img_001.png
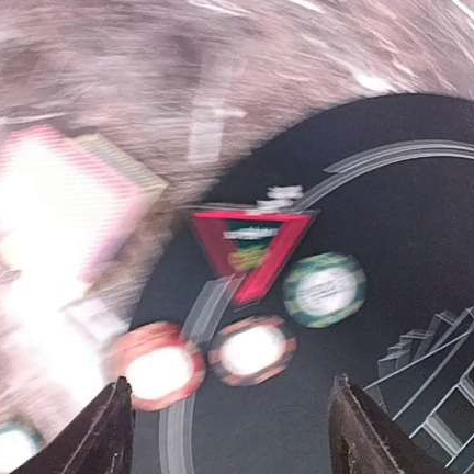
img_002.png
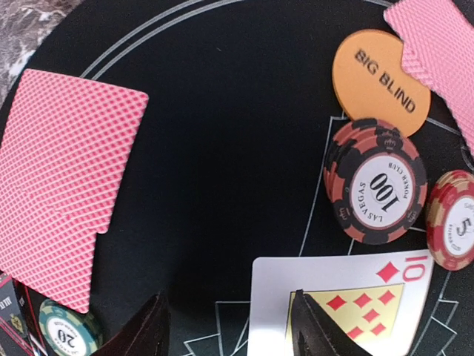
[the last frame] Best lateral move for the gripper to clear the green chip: right.
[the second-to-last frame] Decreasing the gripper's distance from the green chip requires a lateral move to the right.
